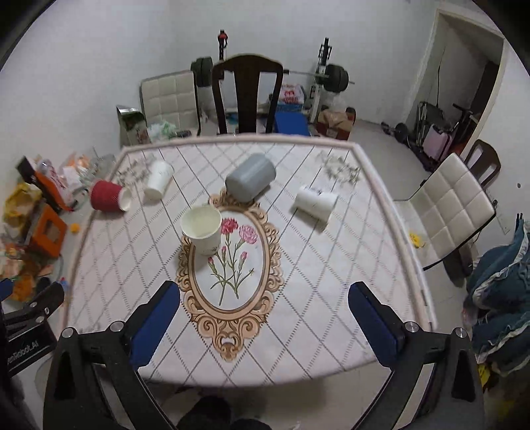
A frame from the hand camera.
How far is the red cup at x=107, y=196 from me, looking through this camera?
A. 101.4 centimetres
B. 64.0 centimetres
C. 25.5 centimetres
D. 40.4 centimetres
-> D
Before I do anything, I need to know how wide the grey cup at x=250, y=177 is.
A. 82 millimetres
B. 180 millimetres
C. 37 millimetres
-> A
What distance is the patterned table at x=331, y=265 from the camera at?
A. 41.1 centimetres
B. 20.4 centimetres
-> A
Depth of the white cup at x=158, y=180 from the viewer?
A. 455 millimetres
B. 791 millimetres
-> A
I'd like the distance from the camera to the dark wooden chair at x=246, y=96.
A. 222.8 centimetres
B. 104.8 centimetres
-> B
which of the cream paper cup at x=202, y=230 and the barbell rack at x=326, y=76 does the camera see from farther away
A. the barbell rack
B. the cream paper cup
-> A
